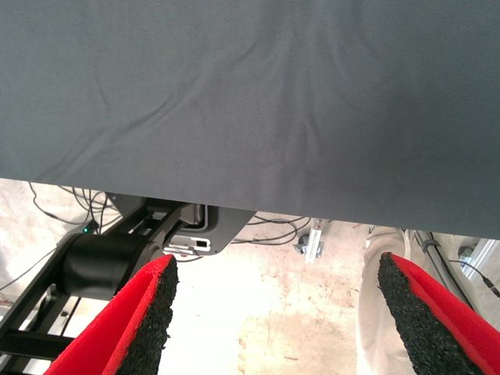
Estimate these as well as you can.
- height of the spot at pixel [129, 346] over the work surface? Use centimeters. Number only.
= 18.5
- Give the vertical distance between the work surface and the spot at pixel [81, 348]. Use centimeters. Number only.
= 18.7
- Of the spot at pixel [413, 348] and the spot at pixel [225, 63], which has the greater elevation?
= spot at pixel [413, 348]
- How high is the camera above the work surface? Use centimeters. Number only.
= 21.8
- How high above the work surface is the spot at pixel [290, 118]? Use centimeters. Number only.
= 0.0
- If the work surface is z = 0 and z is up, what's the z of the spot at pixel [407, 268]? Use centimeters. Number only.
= 15.3
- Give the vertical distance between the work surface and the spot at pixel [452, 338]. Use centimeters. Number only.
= 17.5
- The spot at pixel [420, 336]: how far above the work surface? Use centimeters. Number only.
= 17.0
